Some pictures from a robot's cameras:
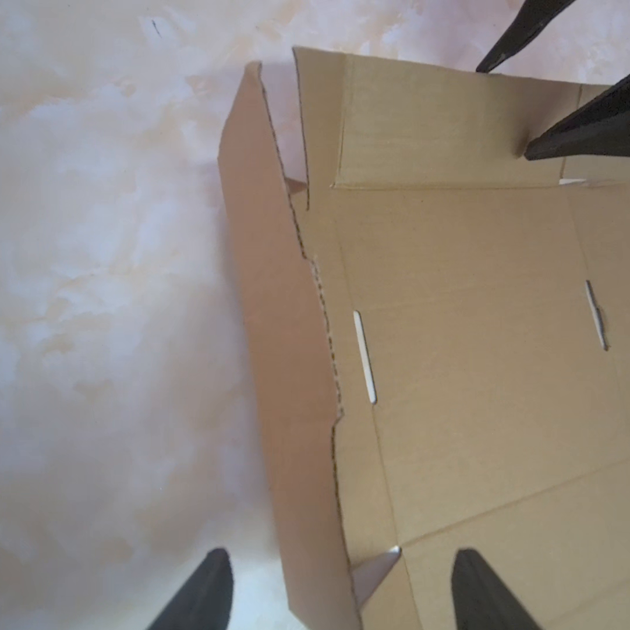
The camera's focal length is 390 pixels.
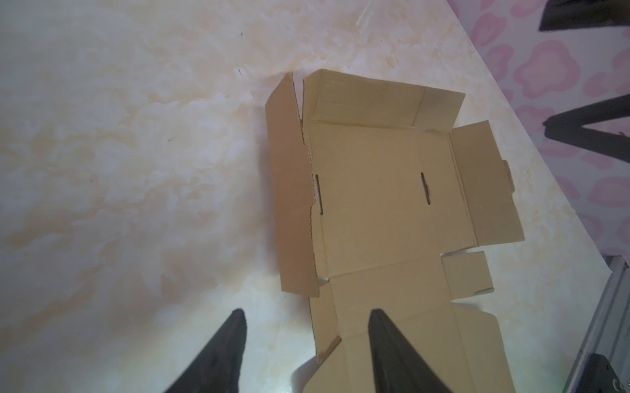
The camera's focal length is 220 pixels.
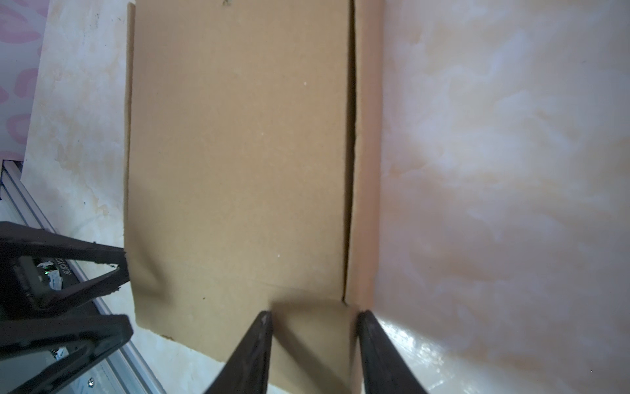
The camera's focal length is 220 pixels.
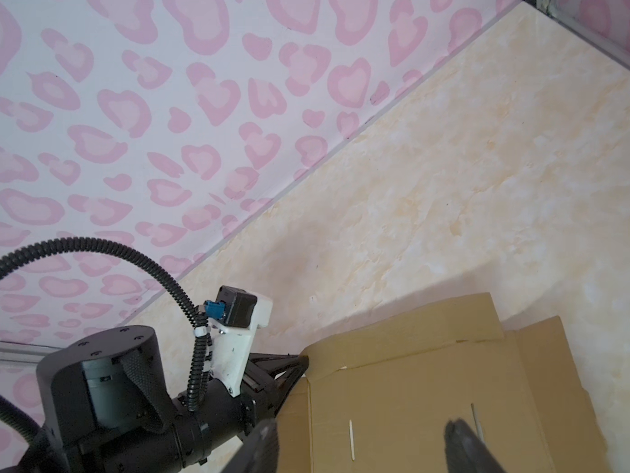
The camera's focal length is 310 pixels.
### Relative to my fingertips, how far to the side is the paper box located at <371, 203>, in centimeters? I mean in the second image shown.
Right by 7.6 cm

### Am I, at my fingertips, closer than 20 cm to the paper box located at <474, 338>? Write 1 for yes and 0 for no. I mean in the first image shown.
1

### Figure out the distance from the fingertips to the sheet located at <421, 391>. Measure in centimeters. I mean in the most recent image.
Approximately 26.6 cm

